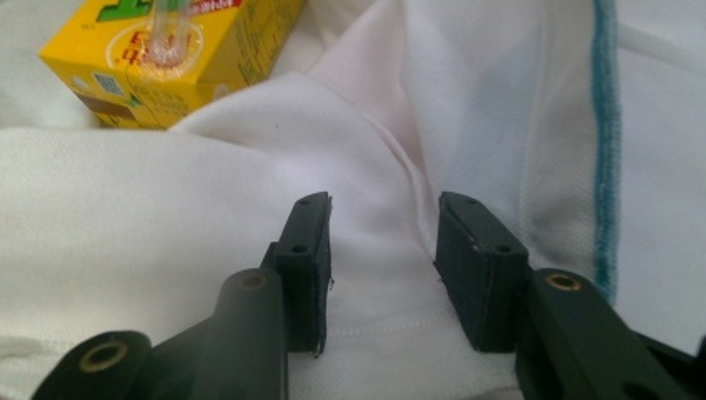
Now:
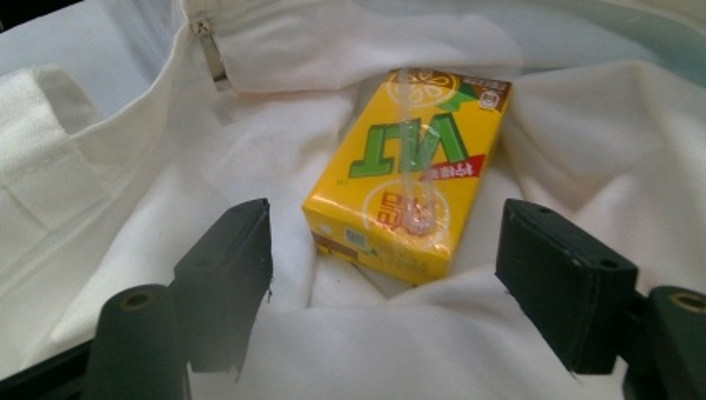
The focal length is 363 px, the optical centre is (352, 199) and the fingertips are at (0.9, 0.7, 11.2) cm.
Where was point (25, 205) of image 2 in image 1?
out of view
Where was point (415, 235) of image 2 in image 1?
[163, 67]
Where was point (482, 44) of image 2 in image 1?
out of view
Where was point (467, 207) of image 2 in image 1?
[221, 36]
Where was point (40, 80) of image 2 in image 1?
out of view
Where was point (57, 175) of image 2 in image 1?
out of view
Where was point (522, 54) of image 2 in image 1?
out of view
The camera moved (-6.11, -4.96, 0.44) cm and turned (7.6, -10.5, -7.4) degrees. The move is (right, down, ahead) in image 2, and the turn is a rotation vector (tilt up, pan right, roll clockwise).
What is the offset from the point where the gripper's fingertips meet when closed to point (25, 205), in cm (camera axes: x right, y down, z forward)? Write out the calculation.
Same point in image 1: out of view, so can't triangulate
Estimated depth ≈ 12.8 cm
Right of the camera = (x - centre x) × depth / focal length = (25 - 352) × 12.8 / 363 = -11.5 cm
Down from the camera = (y - centre y) × depth / focal length = (205 - 199) × 12.8 / 363 = 0.2 cm
Offset = (right, down, depth) - fingertips = (-11.5, 0.2, 12.8) - (0.9, 0.7, 11.2) = (-12.4, -0.5, 1.6) cm
Between the fingers? no
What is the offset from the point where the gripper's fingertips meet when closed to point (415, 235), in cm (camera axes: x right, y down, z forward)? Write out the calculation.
Same point in image 1: (163, 67)
Lens distortion: small
Corrected for the turn = (163, 67) rotated by (-7.6, 10.5, 7.4) degrees = (260, 110)
Disparity in x = 260 - 415 = -155 px
Pixels from centre = 260 - 352 = -92 px
Depth = (focal length × move right - pixels from centre × move ahead) / disparity = (363 × (-6.11) - (-92) × 0.44) / (-155) = (-2217.93 - (-40.48)) / (-155) = -2177.45 / (-155) = 14.0 cm
Right of the camera = (x - centre x) × depth / focal length = (415 - 352) × 14.0 / 363 = 2.4 cm
Down from the camera = (y - centre y) × depth / focal length = (235 - 199) × 14.0 / 363 = 1.4 cm
Offset = (right, down, depth) - fingertips = (2.4, 1.4, 14.0) - (0.9, 0.7, 11.2) = (1.5, 0.7, 2.8) cm
Between the fingers? no
